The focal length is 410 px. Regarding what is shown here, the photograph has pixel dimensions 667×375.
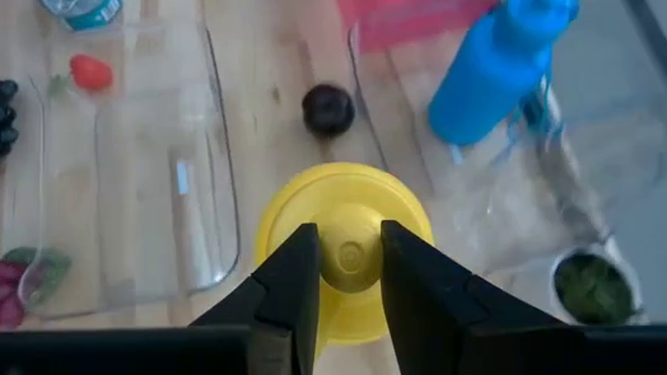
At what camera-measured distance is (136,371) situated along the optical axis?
1.34 inches

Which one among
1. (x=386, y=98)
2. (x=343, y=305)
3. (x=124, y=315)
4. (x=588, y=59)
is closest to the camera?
(x=343, y=305)

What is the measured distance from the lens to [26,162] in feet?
1.43

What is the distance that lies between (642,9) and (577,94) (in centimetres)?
50.8

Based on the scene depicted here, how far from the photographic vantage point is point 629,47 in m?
1.57

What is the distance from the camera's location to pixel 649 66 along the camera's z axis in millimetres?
1542

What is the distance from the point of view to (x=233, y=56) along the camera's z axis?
1.602ft

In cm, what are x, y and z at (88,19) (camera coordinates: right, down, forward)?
(-29.0, -19.9, 47.0)

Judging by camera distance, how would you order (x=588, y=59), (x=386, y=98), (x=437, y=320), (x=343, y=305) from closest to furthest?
(x=437, y=320)
(x=343, y=305)
(x=386, y=98)
(x=588, y=59)

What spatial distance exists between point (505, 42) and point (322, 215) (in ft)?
0.91

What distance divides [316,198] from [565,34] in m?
1.80

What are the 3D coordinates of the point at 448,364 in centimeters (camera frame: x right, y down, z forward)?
(1.8, 2.8, 6.6)

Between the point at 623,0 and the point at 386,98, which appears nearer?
the point at 386,98

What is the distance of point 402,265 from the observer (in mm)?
85

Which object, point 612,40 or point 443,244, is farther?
point 612,40

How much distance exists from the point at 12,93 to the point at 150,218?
0.21 m

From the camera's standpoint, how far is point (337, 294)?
116 mm

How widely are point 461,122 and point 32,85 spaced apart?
48.4 cm

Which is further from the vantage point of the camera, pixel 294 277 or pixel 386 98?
pixel 386 98

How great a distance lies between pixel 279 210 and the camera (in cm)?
11.6

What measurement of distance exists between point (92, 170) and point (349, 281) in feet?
1.41

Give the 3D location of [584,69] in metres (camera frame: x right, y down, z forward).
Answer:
(0.919, -0.434, 1.528)

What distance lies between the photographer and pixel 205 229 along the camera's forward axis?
42.6cm
